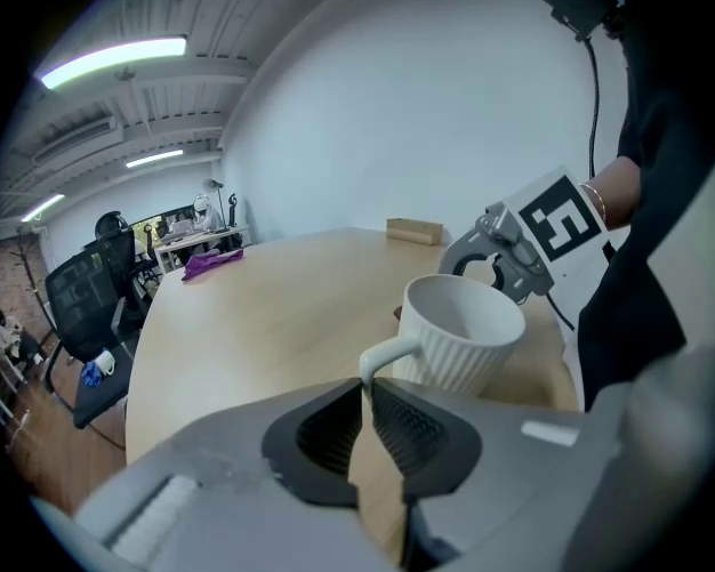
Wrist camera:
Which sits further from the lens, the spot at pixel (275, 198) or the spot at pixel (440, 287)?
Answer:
the spot at pixel (275, 198)
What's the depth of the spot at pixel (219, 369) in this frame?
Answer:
15.3 cm
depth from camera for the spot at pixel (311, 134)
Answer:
99.9 cm
